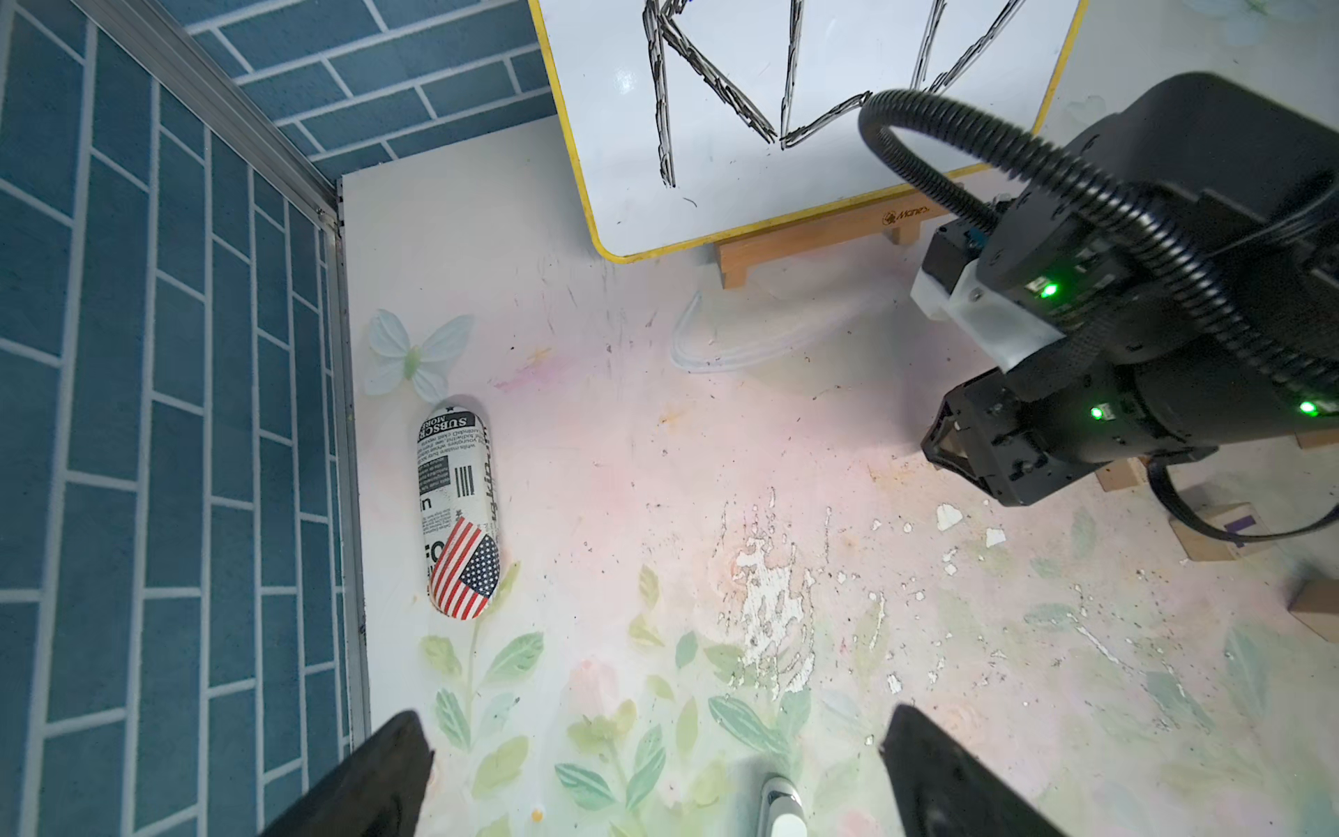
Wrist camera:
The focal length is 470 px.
### Can I get the width of the American flag at pixel (x=458, y=506)?
6.3 centimetres

### Give the depth of the American flag at pixel (x=458, y=506) relative to the camera.
37.0 centimetres

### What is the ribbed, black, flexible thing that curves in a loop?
It is a flexible cable conduit on a robot arm.

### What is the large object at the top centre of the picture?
It is a whiteboard with black marker lines drawn on it.

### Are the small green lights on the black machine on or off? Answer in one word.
On

